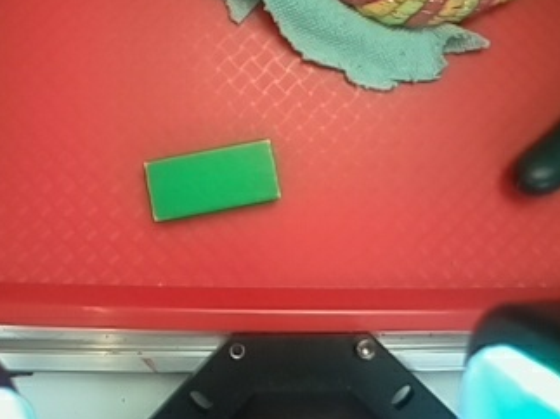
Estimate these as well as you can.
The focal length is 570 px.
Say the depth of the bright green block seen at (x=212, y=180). 11 inches, roughly.
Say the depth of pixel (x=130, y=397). 11 inches, roughly.
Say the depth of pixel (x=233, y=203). 11 inches, roughly.
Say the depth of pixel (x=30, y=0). 11 inches, roughly.
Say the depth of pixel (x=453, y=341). 12 inches, roughly.
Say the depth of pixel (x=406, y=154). 12 inches, roughly.
